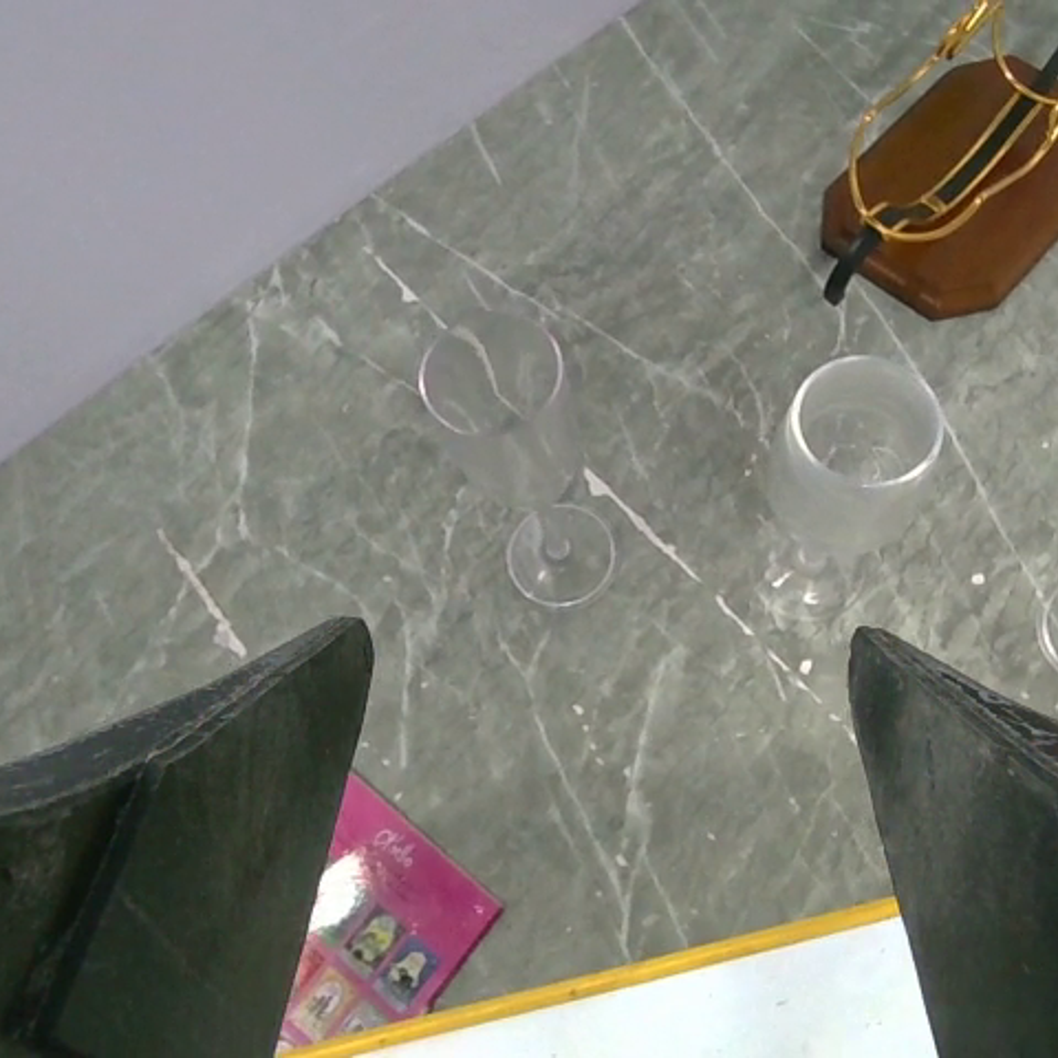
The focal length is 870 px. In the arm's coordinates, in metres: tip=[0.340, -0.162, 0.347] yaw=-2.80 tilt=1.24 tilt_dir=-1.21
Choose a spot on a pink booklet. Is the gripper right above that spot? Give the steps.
Pink booklet: at (400, 920)
Spot straight below the gripper: (662, 800)
Gap right in the image ≈ -0.136 m
Gap up in the image ≈ -0.061 m
Image right, in the arm's axes = (cos(yaw), sin(yaw)) = (cos(-2.80), sin(-2.80)) = (-0.942, -0.335)
Image up, in the arm's axes = (-sin(yaw), cos(yaw)) = (0.335, -0.942)
Move = gap right × image right + gap up × image up = -0.136 × (-0.942, -0.335) + (-0.061) × (0.335, -0.942) = (0.108, 0.103) m
New position = tip + move = (0.340, -0.162) + (0.108, 0.103) = (0.448, -0.059) m
Distance to move = √(0.108² + 0.103²) = 0.149 m
Lined up (within 0.02 m)? 0.149 ≥ 0.02, so no
